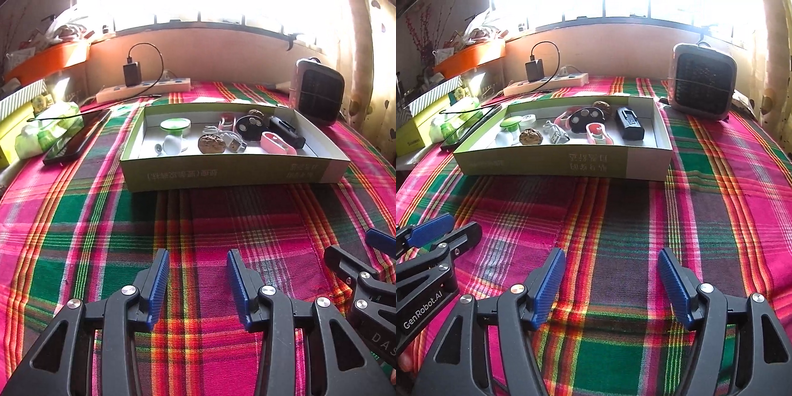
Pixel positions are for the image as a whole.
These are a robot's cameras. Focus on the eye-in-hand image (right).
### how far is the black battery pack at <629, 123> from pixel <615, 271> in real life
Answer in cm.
16.7

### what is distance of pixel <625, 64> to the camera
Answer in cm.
48.7

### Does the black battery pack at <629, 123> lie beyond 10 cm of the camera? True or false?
True

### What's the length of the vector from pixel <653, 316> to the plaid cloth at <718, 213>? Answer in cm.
10.6

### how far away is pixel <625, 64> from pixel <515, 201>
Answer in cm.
56.4

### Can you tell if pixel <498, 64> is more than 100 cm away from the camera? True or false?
False

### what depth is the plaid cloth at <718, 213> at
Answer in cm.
13.9

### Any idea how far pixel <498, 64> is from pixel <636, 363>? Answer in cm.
81.1

